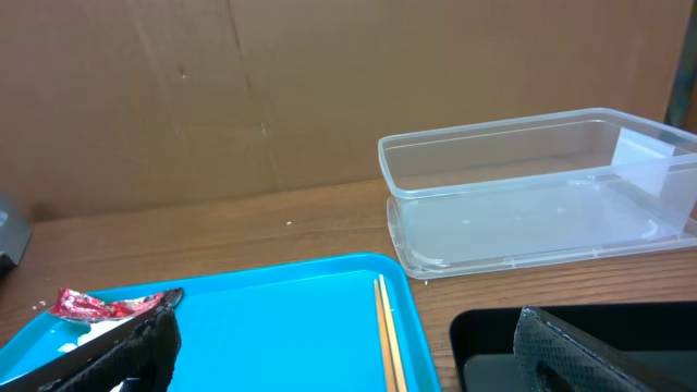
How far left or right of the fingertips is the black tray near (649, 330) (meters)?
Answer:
0.222 to the right
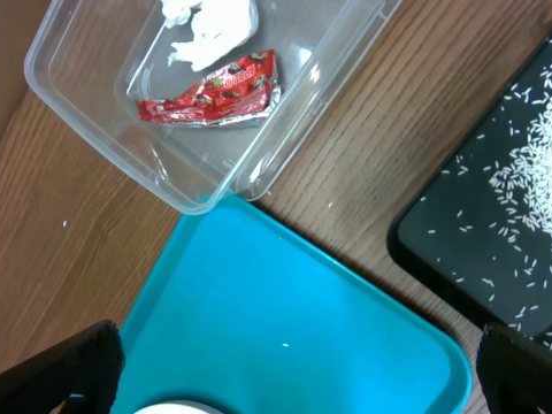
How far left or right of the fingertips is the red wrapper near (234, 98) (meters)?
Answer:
0.058 to the left
